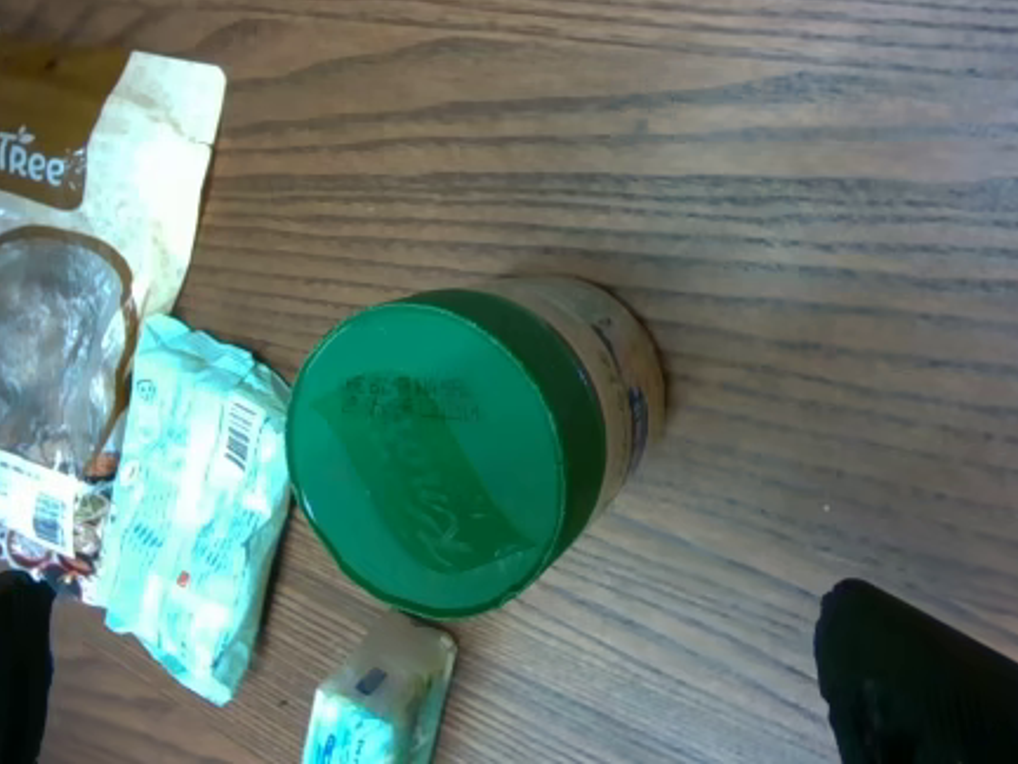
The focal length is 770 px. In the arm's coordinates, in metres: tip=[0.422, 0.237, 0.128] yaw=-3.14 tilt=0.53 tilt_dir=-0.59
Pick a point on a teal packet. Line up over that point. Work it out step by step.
Teal packet: at (201, 489)
Going straight down, the gripper lands at: (583, 482)
Error right in the image ≈ -0.159 m
Error up in the image ≈ -0.047 m
Image right, in the arm's axes = (cos(yaw), sin(yaw)) = (cos(-3.14), sin(-3.14)) = (-1.000, -0.002)
Image up, in the arm's axes = (-sin(yaw), cos(yaw)) = (0.002, -1.000)
Move = error right × image right + error up × image up = -0.159 × (-1.000, -0.002) + (-0.047) × (0.002, -1.000) = (0.159, 0.047) m
New position = tip + move = (0.422, 0.237) + (0.159, 0.047) = (0.581, 0.284) m
Distance to move = √(0.159² + 0.047²) = 0.166 m
Lined up before moving (within 0.02 m)? 0.166 ≥ 0.02, so no
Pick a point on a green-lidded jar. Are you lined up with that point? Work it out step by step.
Green-lidded jar: at (477, 411)
Going straight down, the gripper lands at: (583, 482)
Error right in the image ≈ -0.020 m
Error up in the image ≈ 0.013 m
Image right, in the arm's axes = (cos(yaw), sin(yaw)) = (cos(-3.14), sin(-3.14)) = (-1.000, -0.002)
Image up, in the arm's axes = (-sin(yaw), cos(yaw)) = (0.002, -1.000)
Move = error right × image right + error up × image up = -0.020 × (-1.000, -0.002) + 0.013 × (0.002, -1.000) = (0.020, -0.013) m
New position = tip + move = (0.422, 0.237) + (0.020, -0.013) = (0.442, 0.224) m
Distance to move = √(0.020² + (-0.013)²) = 0.024 m
Lined up (within 0.02 m)? 0.024 ≥ 0.02, so no
